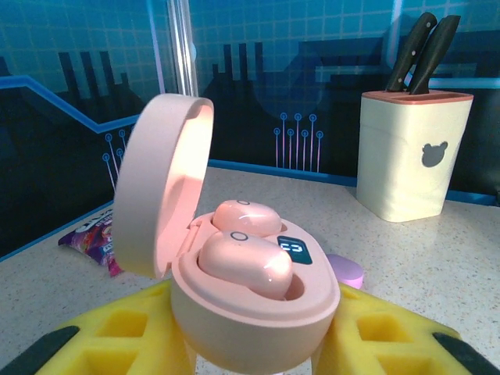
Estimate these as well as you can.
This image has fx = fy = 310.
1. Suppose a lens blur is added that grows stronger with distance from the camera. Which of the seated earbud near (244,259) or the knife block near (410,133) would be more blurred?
the knife block
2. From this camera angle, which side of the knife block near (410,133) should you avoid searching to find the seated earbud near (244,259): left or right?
right
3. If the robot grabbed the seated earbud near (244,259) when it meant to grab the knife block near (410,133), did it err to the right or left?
left
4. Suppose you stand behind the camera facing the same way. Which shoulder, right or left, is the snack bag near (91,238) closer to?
left
